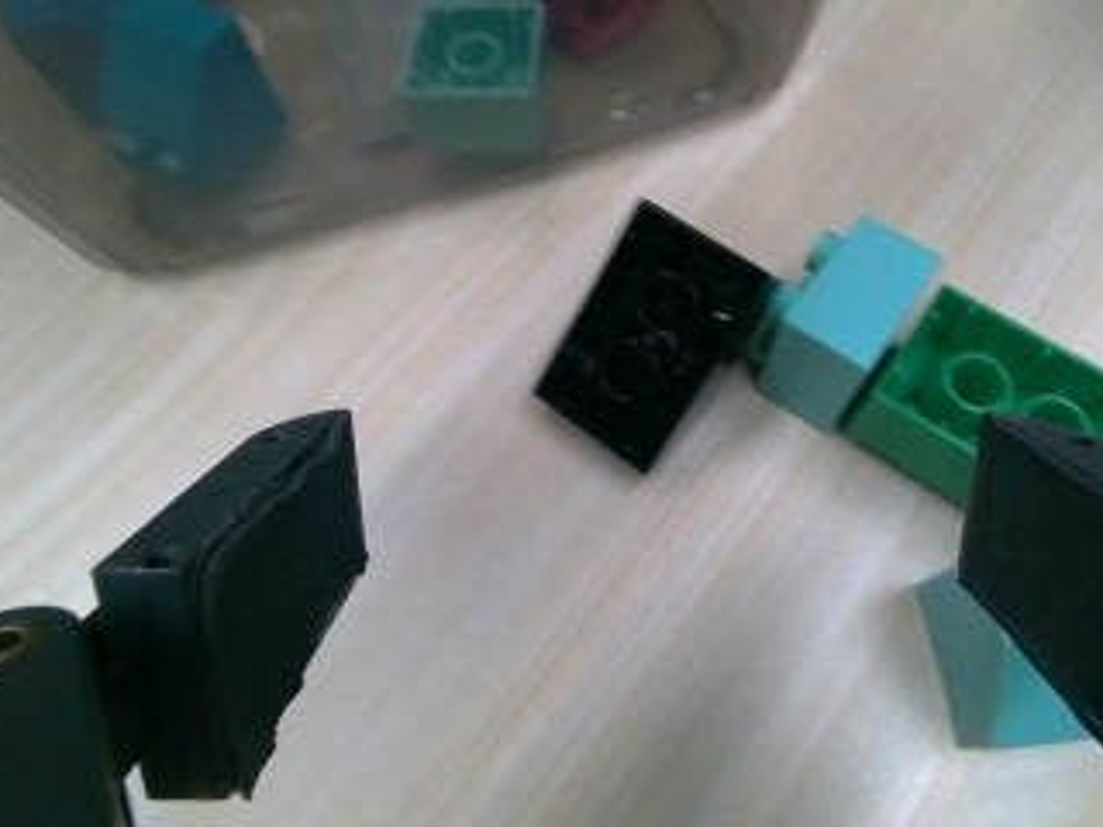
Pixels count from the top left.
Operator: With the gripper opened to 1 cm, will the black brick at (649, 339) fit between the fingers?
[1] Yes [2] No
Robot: [2]
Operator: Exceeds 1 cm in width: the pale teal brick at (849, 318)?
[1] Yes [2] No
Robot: [1]
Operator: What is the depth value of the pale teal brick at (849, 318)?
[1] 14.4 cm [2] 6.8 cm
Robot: [1]
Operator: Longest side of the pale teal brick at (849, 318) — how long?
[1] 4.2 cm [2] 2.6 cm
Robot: [1]
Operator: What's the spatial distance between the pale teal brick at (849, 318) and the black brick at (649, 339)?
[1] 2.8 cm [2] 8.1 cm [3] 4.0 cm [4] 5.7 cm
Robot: [3]
